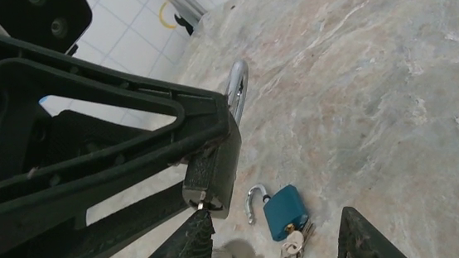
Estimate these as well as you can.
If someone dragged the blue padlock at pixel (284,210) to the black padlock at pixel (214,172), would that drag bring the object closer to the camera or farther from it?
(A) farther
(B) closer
B
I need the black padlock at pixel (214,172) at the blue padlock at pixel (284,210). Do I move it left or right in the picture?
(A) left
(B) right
B
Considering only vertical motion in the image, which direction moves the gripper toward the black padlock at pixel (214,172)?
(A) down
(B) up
B
